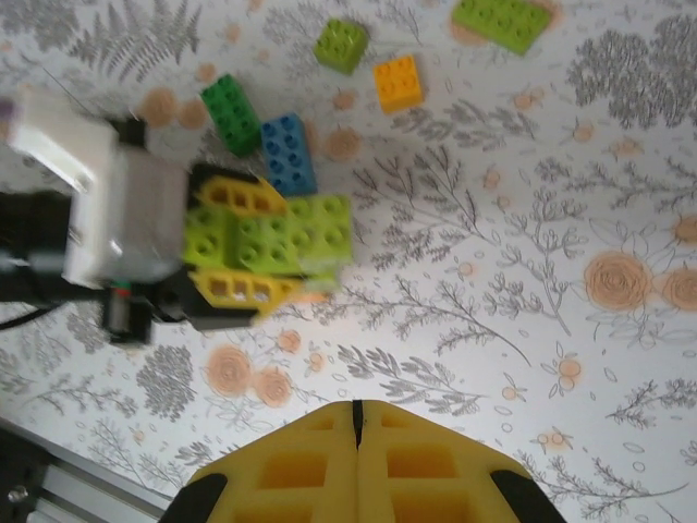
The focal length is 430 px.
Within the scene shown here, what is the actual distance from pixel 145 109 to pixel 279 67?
0.139 metres

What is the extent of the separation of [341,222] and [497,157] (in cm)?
16.1

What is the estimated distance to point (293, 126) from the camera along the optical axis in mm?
335

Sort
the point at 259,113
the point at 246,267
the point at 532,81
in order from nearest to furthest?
the point at 246,267
the point at 532,81
the point at 259,113

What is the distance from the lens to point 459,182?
31.4cm

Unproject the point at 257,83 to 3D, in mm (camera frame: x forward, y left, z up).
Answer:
(370, 82, 155)

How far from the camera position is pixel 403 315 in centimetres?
31.3

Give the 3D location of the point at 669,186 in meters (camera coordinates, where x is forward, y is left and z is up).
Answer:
(0.277, -0.209, 0.049)

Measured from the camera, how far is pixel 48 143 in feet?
0.462

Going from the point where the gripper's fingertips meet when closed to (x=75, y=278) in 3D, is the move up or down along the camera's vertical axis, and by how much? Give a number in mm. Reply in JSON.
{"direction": "up", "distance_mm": 29}

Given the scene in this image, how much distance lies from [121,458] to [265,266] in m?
0.263

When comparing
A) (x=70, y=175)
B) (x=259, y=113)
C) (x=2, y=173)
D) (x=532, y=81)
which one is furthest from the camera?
(x=2, y=173)

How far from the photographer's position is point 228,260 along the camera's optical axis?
216 mm

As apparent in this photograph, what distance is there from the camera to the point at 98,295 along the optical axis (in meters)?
0.209

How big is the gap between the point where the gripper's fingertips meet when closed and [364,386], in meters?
0.228

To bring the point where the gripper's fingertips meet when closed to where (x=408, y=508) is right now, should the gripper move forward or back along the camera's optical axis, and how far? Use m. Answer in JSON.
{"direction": "back", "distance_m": 0.035}

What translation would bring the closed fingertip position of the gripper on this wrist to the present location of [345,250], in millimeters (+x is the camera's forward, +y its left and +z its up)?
(111, 4, 41)

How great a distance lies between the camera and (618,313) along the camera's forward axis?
27.6 cm

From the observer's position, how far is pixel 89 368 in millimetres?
380

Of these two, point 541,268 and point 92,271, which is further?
point 541,268

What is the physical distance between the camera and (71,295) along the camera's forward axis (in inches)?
8.14

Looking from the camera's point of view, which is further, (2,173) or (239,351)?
(2,173)

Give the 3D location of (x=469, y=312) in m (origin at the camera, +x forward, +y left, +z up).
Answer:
(0.301, -0.084, -0.036)

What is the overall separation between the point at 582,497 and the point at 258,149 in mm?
347

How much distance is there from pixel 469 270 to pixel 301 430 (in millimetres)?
247

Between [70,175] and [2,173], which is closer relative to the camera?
[70,175]

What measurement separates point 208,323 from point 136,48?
34.2cm
